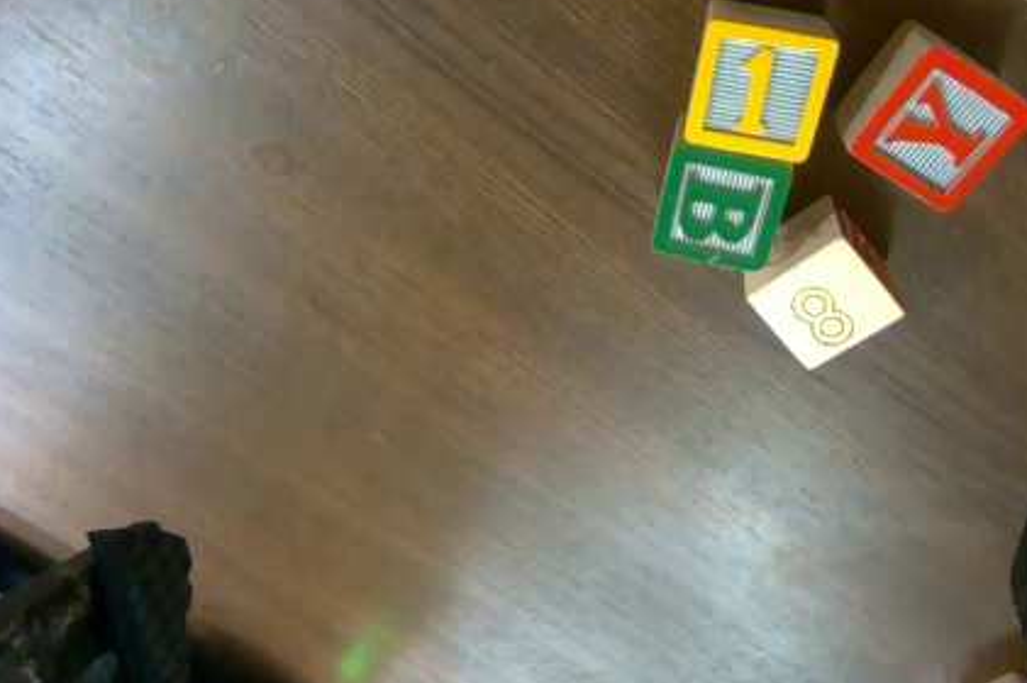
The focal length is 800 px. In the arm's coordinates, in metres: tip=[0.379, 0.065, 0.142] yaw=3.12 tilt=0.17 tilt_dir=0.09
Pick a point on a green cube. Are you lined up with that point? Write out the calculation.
Green cube: pixel (725, 189)
Spot straight below the gripper: (653, 200)
Error right in the picture ≈ 0.018 m
Error up in the picture ≈ 0.005 m
Picture right, in the arm's axes = (cos(yaw), sin(yaw)) = (cos(3.12), sin(3.12)) = (-1.000, 0.022)
Picture up, in the arm's axes = (-sin(yaw), cos(yaw)) = (-0.022, -1.000)
Move = error right · picture right + error up · picture up = 0.018 · (-1.000, 0.022) + 0.005 · (-0.022, -1.000) = (-0.018, -0.005) m
Goal = tip + move = (0.379, 0.065) + (-0.018, -0.005) = (0.361, 0.060) m
Distance to move = √((-0.018)² + (-0.005)²) = 0.019 m
Lined up (within 0.02 m)? 0.019 < 0.02, so yes
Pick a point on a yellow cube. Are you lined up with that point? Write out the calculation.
Yellow cube: pixel (767, 50)
Spot straight below the gripper: (653, 200)
Error right in the picture ≈ 0.023 m
Error up in the picture ≈ 0.040 m
Picture right, in the arm's axes = (cos(yaw), sin(yaw)) = (cos(3.12), sin(3.12)) = (-1.000, 0.022)
Picture up, in the arm's axes = (-sin(yaw), cos(yaw)) = (-0.022, -1.000)
Move = error right · picture right + error up · picture up = 0.023 · (-1.000, 0.022) + 0.040 · (-0.022, -1.000) = (-0.024, -0.039) m
Goal = tip + move = (0.379, 0.065) + (-0.024, -0.039) = (0.355, 0.026) m
Distance to move = √((-0.024)² + (-0.039)²) = 0.046 m
Lined up (within 0.02 m)? 0.046 ≥ 0.02, so no
